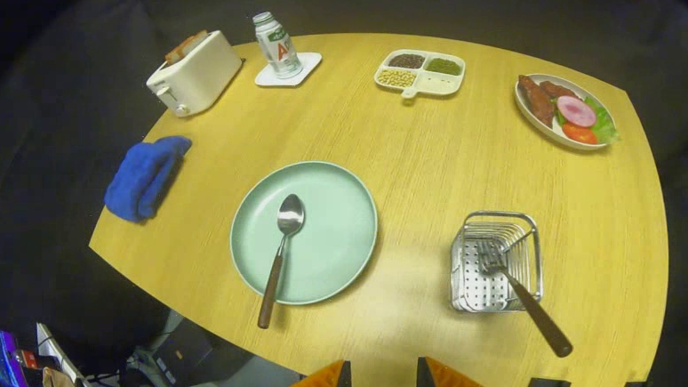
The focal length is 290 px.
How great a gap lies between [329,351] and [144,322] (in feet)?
4.177

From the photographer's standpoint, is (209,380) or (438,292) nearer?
(438,292)

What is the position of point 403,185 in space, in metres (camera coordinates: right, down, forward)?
(0.079, -0.014, 0.392)

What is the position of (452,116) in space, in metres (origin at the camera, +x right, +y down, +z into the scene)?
(0.172, -0.152, 0.445)

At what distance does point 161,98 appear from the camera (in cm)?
55.2

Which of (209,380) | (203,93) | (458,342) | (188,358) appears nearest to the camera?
(458,342)

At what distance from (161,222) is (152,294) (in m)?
0.153

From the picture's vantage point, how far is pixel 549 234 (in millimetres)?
303

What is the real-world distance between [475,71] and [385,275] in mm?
490

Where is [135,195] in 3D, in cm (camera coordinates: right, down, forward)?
(-38.4, -2.1, 43.8)

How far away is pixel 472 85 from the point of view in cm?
48.2

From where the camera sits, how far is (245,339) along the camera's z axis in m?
0.319

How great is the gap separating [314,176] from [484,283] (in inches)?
11.05

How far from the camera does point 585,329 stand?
221 mm

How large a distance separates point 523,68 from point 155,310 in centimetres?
168.1

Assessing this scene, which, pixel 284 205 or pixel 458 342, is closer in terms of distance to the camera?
pixel 458 342

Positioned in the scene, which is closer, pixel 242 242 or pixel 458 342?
pixel 458 342

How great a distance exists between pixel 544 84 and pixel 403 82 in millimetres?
271

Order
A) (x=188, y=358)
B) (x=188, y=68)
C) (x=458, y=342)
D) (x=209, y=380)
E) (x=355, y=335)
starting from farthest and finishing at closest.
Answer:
(x=209, y=380)
(x=188, y=358)
(x=188, y=68)
(x=355, y=335)
(x=458, y=342)

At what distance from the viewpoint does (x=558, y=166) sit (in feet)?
1.166

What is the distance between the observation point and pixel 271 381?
0.925m

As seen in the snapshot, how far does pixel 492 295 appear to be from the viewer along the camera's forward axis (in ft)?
0.919

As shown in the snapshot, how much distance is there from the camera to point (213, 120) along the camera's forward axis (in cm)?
59.1
